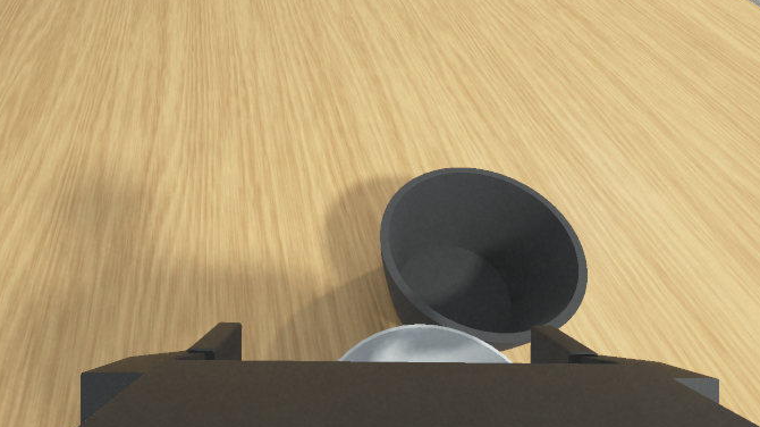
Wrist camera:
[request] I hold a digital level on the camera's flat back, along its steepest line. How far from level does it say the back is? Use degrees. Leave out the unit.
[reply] 38
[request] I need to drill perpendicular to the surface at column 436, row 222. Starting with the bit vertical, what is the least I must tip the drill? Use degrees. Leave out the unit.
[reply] 76
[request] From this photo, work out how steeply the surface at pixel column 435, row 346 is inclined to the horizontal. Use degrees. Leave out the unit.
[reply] 85
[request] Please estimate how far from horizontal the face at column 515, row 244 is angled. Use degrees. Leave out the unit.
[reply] 77
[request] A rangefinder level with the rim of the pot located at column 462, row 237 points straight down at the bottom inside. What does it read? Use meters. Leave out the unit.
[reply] 0.06
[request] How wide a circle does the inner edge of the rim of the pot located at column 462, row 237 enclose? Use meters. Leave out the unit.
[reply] 0.10
